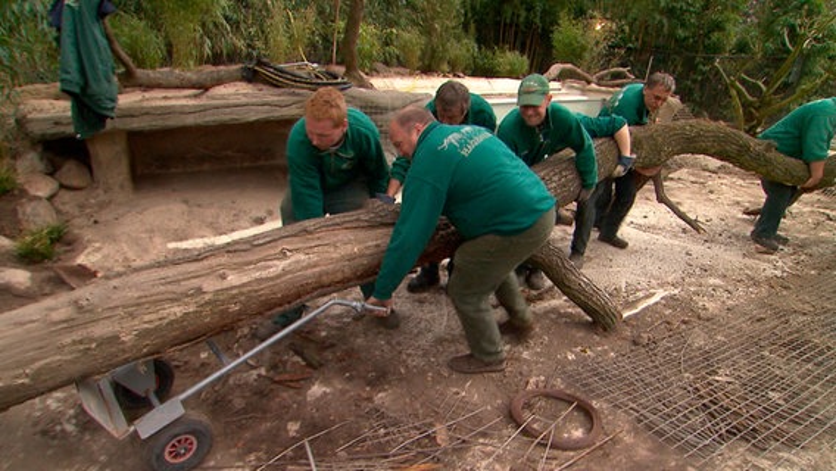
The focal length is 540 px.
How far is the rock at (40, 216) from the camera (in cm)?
442.2
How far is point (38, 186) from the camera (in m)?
4.684
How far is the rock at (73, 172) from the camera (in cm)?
488.3
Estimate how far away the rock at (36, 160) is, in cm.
479.7
